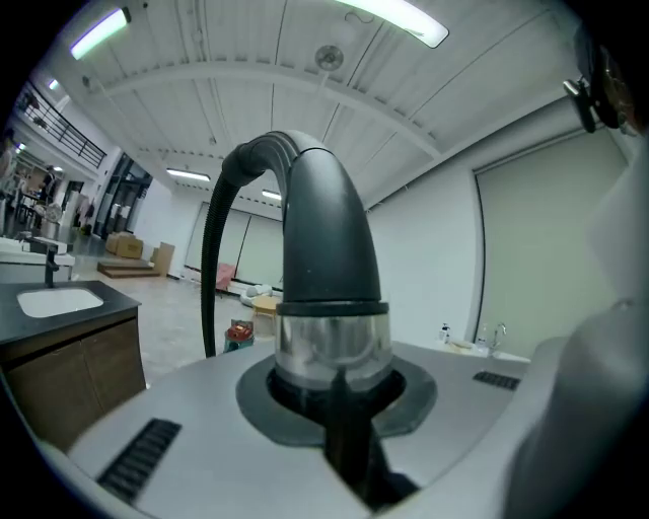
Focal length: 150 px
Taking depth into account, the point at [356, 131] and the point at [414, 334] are 8.1 feet apart.
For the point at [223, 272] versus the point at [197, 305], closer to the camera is the point at [197, 305].
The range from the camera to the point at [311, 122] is 5.1 feet.
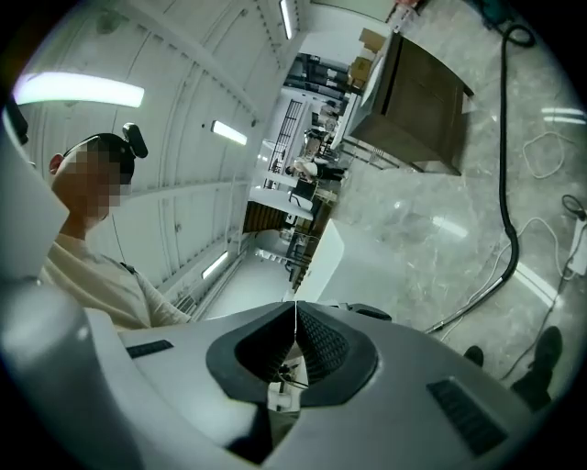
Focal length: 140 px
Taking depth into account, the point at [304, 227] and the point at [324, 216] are 2.5 feet apart.
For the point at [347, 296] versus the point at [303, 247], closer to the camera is the point at [347, 296].
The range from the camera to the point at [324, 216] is 14.3 feet.
